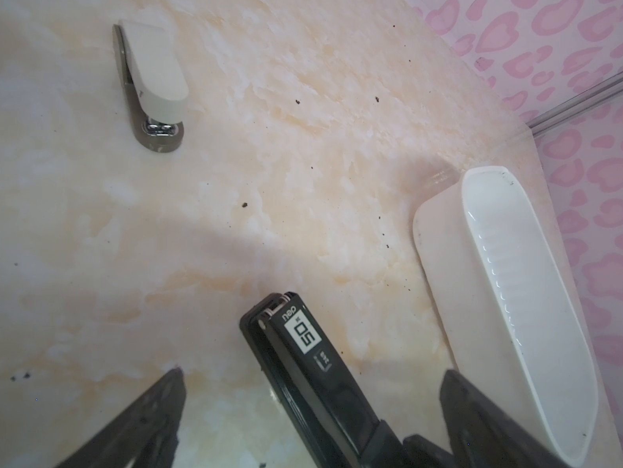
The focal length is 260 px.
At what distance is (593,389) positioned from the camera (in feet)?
0.895

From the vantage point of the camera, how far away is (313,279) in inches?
7.86

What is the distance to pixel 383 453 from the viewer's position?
0.436 ft

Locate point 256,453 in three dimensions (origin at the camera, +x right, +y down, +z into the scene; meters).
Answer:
(-0.031, 0.115, 0.148)

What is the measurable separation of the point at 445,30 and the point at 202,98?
555 millimetres

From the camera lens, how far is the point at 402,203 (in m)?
0.288

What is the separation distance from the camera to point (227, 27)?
0.220m

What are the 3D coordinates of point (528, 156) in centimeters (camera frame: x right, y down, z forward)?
(48.9, -16.3, 59.9)

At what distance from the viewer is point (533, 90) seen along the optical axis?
2.048 ft

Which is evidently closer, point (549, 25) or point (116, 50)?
point (116, 50)

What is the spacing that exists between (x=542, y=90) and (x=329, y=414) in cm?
82.6

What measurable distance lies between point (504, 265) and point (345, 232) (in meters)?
0.238

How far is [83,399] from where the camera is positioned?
0.383 feet

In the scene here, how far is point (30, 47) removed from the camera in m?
0.140

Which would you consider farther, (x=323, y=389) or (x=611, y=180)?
(x=611, y=180)

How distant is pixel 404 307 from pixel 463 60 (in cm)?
58.0

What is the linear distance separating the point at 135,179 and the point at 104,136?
2.8cm

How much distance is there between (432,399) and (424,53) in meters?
0.468

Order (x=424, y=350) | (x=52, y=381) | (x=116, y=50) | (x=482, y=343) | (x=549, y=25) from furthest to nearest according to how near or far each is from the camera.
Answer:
(x=549, y=25) → (x=424, y=350) → (x=482, y=343) → (x=116, y=50) → (x=52, y=381)

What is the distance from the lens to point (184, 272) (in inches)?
6.03

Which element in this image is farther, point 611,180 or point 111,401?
point 611,180

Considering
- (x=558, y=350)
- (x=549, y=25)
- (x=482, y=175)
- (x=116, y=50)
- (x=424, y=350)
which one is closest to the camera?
(x=116, y=50)

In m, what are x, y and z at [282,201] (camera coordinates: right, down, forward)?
(-0.022, -0.023, 0.203)
